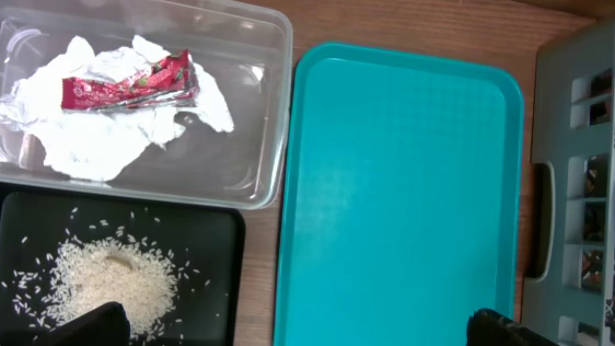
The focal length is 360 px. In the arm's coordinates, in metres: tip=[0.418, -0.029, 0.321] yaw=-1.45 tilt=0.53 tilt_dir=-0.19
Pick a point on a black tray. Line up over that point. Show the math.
Black tray: at (12, 212)
Going straight down, the gripper lands at: (249, 238)
Offset right in the picture ≈ -0.253 m
Offset up in the picture ≈ 0.027 m
Picture right, in the arm's axes = (cos(yaw), sin(yaw)) = (cos(-1.45), sin(-1.45)) = (0.121, -0.993)
Picture up, in the arm's axes = (-sin(yaw), cos(yaw)) = (0.993, 0.121)
Move = offset right · picture right + offset up · picture up = -0.253 · (0.121, -0.993) + 0.027 · (0.993, 0.121) = (-0.004, 0.254) m
Goal = tip + move = (0.418, -0.029) + (-0.004, 0.254) = (0.414, 0.225) m
Distance to move = √((-0.004)² + 0.254²) = 0.254 m
Already lined up (within 0.02 m)? 0.254 ≥ 0.02, so no
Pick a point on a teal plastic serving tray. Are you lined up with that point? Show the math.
Teal plastic serving tray: at (399, 239)
Going straight down, the gripper lands at: (249, 238)
Offset right in the picture ≈ 0.186 m
Offset up in the picture ≈ -0.001 m
Picture right, in the arm's axes = (cos(yaw), sin(yaw)) = (cos(-1.45), sin(-1.45)) = (0.121, -0.993)
Picture up, in the arm's axes = (-sin(yaw), cos(yaw)) = (0.993, 0.121)
Move = offset right · picture right + offset up · picture up = 0.186 · (0.121, -0.993) + (-0.001) · (0.993, 0.121) = (0.022, -0.185) m
Goal = tip + move = (0.418, -0.029) + (0.022, -0.185) = (0.440, -0.214) m
Distance to move = √(0.022² + (-0.185)²) = 0.186 m
Lined up (within 0.02 m)? 0.186 ≥ 0.02, so no
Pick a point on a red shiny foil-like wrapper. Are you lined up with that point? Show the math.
Red shiny foil-like wrapper: at (163, 85)
Going straight down, the gripper lands at: (249, 238)
Offset right in the picture ≈ -0.093 m
Offset up in the picture ≈ 0.158 m
Picture right, in the arm's axes = (cos(yaw), sin(yaw)) = (cos(-1.45), sin(-1.45)) = (0.121, -0.993)
Picture up, in the arm's axes = (-sin(yaw), cos(yaw)) = (0.993, 0.121)
Move = offset right · picture right + offset up · picture up = -0.093 · (0.121, -0.993) + 0.158 · (0.993, 0.121) = (0.146, 0.111) m
Goal = tip + move = (0.418, -0.029) + (0.146, 0.111) = (0.564, 0.082) m
Distance to move = √(0.146² + 0.111²) = 0.183 m
Lined up (within 0.02 m)? 0.183 ≥ 0.02, so no
